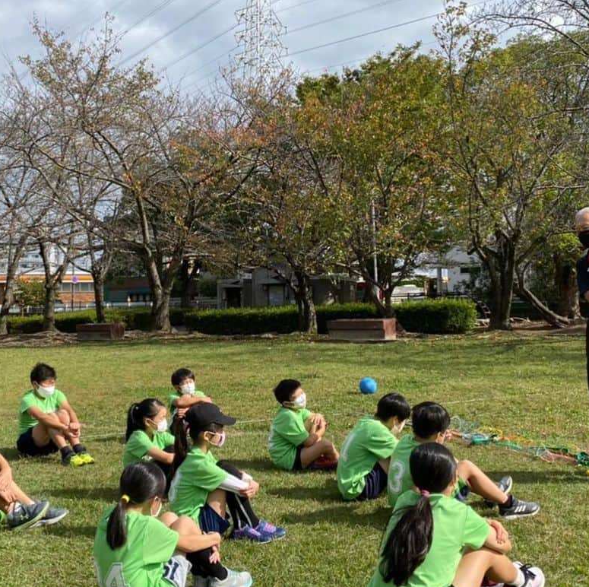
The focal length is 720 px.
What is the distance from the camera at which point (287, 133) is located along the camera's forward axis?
65.4ft

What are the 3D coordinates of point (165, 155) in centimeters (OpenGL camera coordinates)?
(-402, 429, -2211)

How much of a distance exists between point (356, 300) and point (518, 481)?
29943mm

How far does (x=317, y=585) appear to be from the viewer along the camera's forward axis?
3.71m

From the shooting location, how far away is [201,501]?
4.13 m

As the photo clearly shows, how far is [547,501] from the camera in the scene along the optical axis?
4951 millimetres

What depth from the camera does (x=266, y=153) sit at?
20495 mm

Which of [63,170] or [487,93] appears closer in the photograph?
[487,93]

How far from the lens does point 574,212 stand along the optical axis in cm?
1752

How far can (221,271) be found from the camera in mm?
27963

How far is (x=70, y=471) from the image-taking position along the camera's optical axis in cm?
623

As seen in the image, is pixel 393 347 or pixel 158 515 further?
pixel 393 347

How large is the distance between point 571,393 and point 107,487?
625cm

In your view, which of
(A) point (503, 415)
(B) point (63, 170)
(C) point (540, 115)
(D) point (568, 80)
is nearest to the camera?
(A) point (503, 415)

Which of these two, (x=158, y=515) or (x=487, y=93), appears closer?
(x=158, y=515)

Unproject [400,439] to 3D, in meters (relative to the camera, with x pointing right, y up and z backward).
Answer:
(0.68, -0.94, -4.65)

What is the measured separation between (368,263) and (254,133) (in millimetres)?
4913

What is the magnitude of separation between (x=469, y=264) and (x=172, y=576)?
32957mm

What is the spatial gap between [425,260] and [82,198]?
492 inches

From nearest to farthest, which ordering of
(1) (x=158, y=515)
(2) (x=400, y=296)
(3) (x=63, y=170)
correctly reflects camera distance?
(1) (x=158, y=515) < (3) (x=63, y=170) < (2) (x=400, y=296)

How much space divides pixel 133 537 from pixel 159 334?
67.4ft

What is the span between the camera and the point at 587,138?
15694 mm

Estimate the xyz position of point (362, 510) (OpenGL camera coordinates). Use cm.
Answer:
(46, -147, -493)
